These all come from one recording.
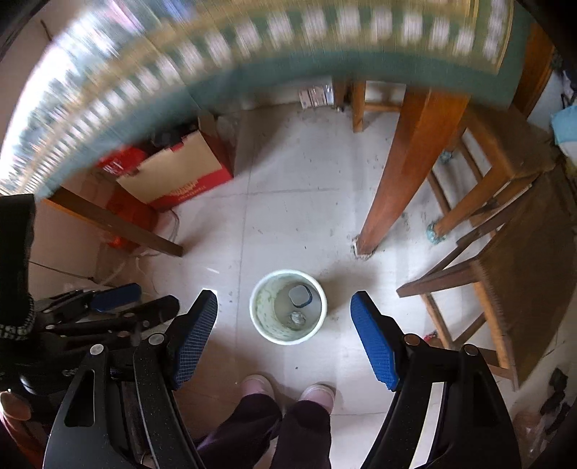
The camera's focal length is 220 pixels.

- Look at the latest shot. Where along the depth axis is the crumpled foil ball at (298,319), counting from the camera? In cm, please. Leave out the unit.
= 62.8
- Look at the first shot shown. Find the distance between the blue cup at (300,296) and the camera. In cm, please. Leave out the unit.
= 64.9
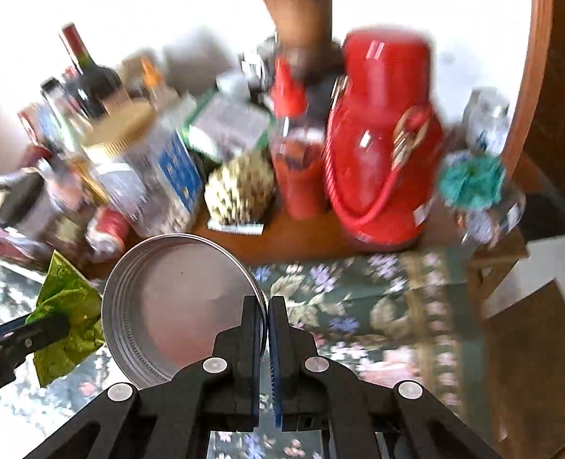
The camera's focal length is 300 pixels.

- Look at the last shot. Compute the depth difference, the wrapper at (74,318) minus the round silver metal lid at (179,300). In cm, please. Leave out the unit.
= 3.2
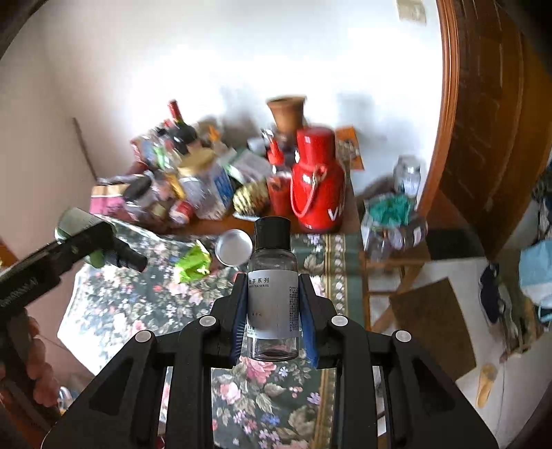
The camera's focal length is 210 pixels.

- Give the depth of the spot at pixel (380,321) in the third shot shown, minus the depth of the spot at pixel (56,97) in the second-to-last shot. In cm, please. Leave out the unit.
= 38.6
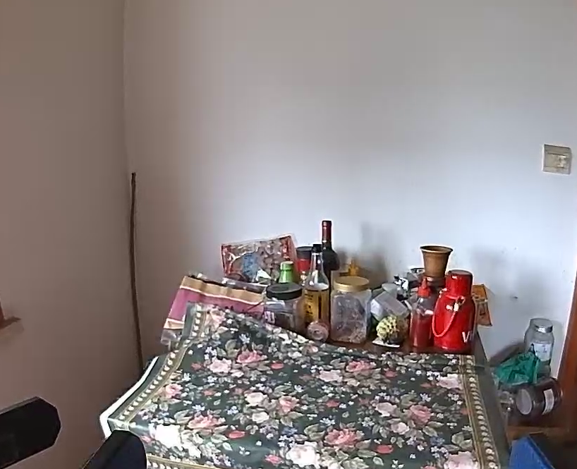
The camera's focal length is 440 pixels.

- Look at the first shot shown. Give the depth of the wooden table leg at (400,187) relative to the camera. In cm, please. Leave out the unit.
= 26.4
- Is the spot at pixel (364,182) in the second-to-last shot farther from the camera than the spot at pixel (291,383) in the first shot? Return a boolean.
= true
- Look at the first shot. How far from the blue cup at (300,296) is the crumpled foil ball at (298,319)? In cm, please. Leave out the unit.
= 7.1
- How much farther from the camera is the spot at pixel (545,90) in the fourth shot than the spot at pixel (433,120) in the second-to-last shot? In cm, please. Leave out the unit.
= 61.0
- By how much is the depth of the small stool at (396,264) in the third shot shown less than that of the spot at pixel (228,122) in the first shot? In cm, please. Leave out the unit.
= 33.7
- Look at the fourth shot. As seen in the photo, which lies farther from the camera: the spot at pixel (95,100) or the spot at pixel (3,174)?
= spot at pixel (95,100)
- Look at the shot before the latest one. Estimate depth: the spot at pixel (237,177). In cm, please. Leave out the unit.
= 53.1
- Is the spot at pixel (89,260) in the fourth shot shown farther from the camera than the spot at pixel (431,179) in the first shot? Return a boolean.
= true
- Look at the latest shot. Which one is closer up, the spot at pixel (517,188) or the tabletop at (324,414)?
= tabletop at (324,414)
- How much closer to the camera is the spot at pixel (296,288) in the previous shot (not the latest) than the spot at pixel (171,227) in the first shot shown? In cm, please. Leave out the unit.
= 74.7
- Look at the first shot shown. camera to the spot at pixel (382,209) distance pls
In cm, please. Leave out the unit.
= 34.9
